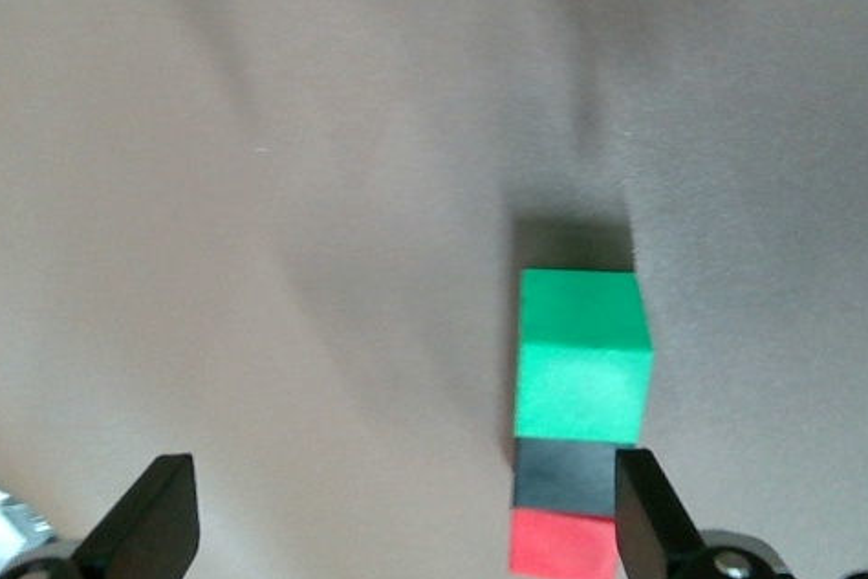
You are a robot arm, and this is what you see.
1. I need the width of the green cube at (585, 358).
Approximately 1.3 inches.
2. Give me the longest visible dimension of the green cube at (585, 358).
Approximately 1.9 inches.
